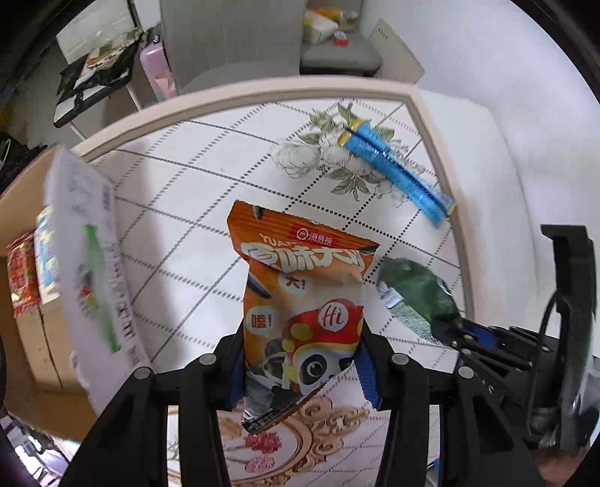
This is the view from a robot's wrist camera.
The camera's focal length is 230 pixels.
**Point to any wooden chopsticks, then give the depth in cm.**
Not in view.

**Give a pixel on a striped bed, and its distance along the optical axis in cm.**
Not in view.

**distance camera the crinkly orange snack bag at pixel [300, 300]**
9.1 cm.

